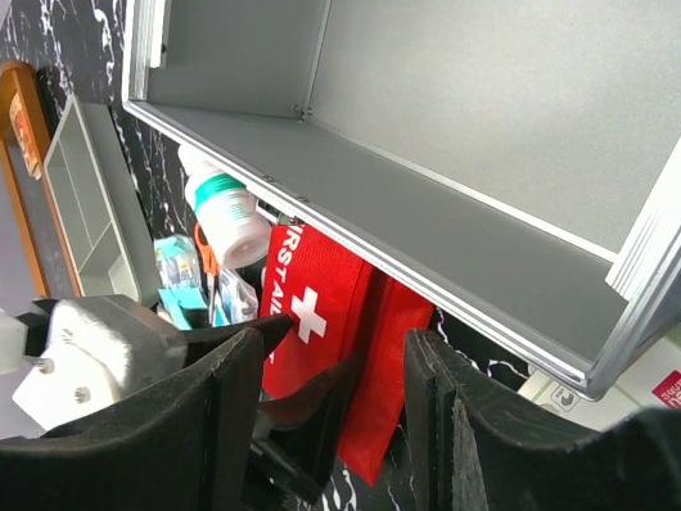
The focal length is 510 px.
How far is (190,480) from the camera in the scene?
0.258 feet

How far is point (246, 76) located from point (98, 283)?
0.40 metres

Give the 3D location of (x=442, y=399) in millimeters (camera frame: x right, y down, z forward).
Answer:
(18, 26, 89)

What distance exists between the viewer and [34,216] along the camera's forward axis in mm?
761

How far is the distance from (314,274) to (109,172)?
12.72 inches

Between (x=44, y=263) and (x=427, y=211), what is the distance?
0.73m

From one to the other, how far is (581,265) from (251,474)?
7.15 inches

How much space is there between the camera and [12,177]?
78.0cm

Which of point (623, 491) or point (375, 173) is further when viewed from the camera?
point (375, 173)

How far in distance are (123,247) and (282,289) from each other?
0.761 ft

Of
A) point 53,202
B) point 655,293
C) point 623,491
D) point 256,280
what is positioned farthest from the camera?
point 53,202

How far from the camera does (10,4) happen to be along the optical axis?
0.74m

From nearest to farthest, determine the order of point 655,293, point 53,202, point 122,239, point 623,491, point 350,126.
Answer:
point 623,491 → point 655,293 → point 350,126 → point 122,239 → point 53,202

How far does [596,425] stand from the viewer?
18.9 centimetres

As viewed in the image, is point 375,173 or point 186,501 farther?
point 375,173

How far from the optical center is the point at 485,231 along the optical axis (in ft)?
0.66

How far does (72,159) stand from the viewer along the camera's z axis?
1.886 feet

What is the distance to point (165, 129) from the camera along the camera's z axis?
0.756 ft

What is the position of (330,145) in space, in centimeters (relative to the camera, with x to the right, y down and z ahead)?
(-0.5, -5.9, 27.8)

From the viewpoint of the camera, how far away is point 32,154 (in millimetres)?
703

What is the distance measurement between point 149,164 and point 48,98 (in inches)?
11.55

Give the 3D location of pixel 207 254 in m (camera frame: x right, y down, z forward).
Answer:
(-0.113, 0.000, 0.437)

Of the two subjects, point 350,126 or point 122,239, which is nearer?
point 350,126
